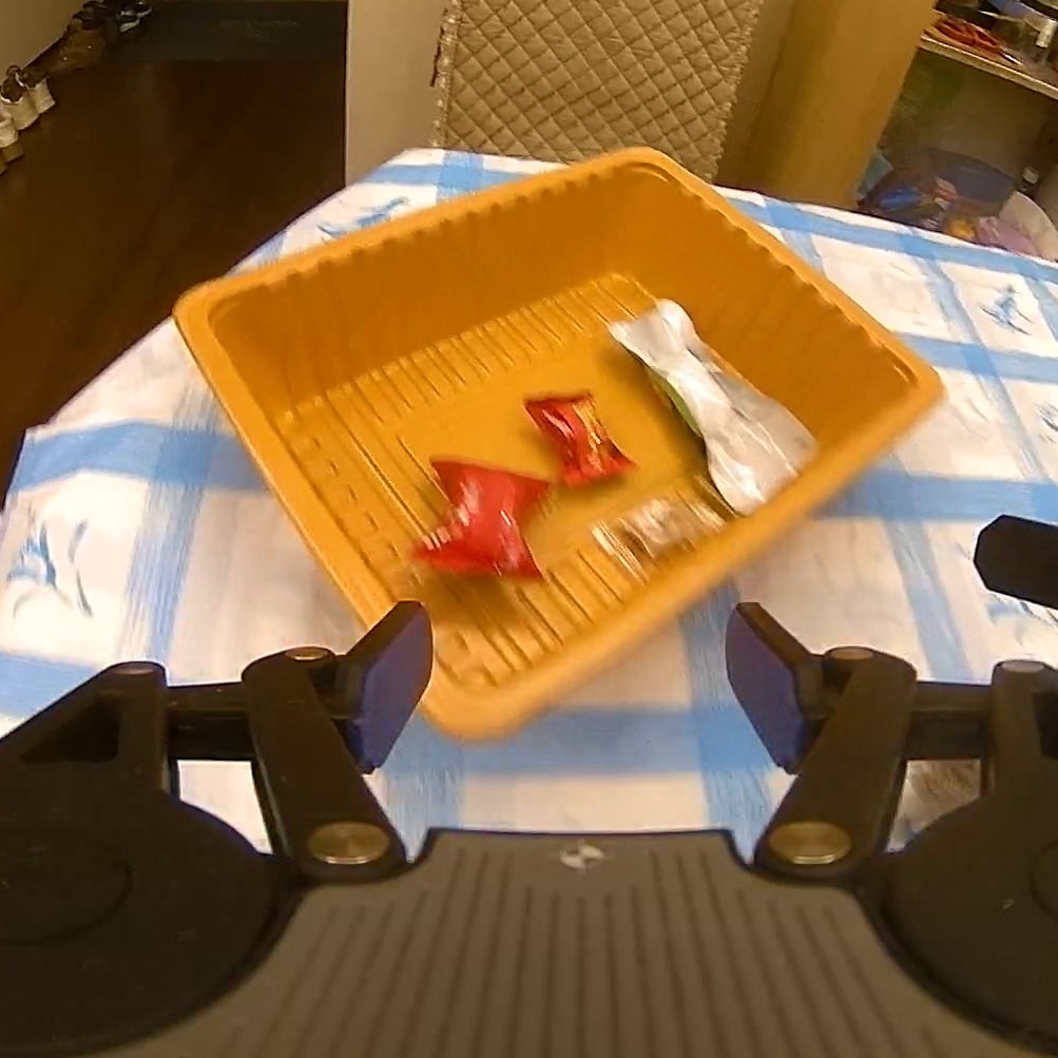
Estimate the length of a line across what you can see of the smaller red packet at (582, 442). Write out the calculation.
Actual size: about 4.3 cm
Opposite edges: (559, 395), (601, 481)
Size in the image = sqrt((601 - 559)^2 + (481 - 395)^2) = 96 px
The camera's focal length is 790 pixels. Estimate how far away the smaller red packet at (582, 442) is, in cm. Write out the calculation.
Depth = focal length * actual size / size in the image = 790 * 4.3 / 96 = 35.4 cm
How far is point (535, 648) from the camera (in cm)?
29.0
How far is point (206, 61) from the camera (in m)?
2.093
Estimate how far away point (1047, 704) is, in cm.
8.0
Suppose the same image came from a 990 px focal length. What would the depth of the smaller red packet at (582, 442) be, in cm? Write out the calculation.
Depth = focal length * actual size / size in the image = 990 * 4.3 / 96 = 44.3 cm
